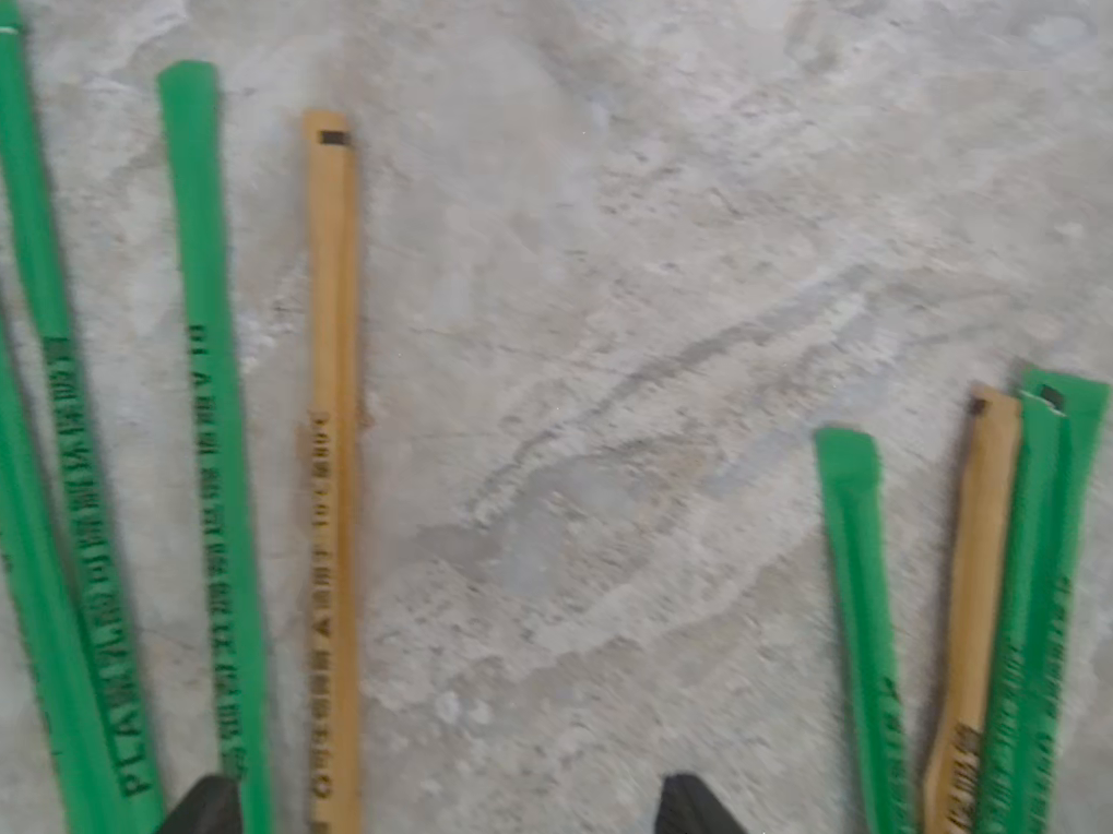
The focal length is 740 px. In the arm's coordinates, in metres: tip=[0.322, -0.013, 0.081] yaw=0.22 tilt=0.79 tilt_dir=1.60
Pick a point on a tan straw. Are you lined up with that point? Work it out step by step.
Tan straw: at (335, 459)
Spot straight below the gripper: (400, 733)
Offset right in the picture ≈ -0.016 m
Offset up in the picture ≈ 0.054 m
Picture right, in the arm's axes = (cos(yaw), sin(yaw)) = (cos(0.22), sin(0.22)) = (0.976, 0.218)
Picture up, in the arm's axes = (-sin(yaw), cos(yaw)) = (-0.218, 0.976)
Move = offset right × picture right + offset up × picture up = -0.016 × (0.976, 0.218) + 0.054 × (-0.218, 0.976) = (-0.027, 0.049) m
Target = tip + move = (0.322, -0.013) + (-0.027, 0.049) = (0.295, 0.036) m
Length of the move = √((-0.027)² + 0.049²) = 0.056 m
Lined up (within 0.02 m)? 0.056 ≥ 0.02, so no
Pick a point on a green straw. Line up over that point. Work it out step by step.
Green straw: at (202, 401)
Spot straight below the gripper: (400, 733)
Offset right in the picture ≈ -0.046 m
Offset up in the picture ≈ 0.065 m
Picture right, in the arm's axes = (cos(yaw), sin(yaw)) = (cos(0.22), sin(0.22)) = (0.976, 0.218)
Picture up, in the arm's axes = (-sin(yaw), cos(yaw)) = (-0.218, 0.976)
Move = offset right × picture right + offset up × picture up = -0.046 × (0.976, 0.218) + 0.065 × (-0.218, 0.976) = (-0.059, 0.053) m
Target = tip + move = (0.322, -0.013) + (-0.059, 0.053) = (0.263, 0.040) m
Length of the move = √((-0.059)² + 0.053²) = 0.079 m
Lined up already (within 0.02 m)? 0.079 ≥ 0.02, so no
